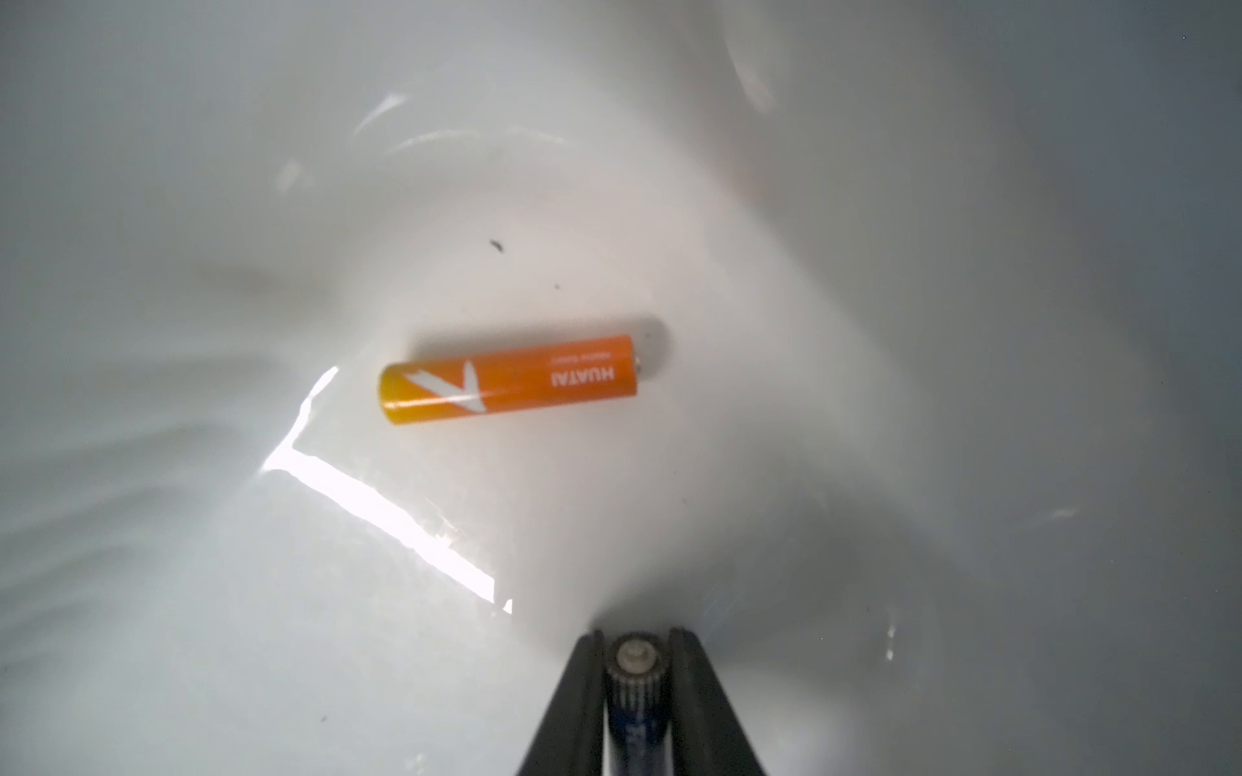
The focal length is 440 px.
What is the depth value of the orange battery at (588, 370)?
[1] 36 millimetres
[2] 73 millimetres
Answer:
[2]
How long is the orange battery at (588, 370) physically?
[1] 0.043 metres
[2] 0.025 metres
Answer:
[1]
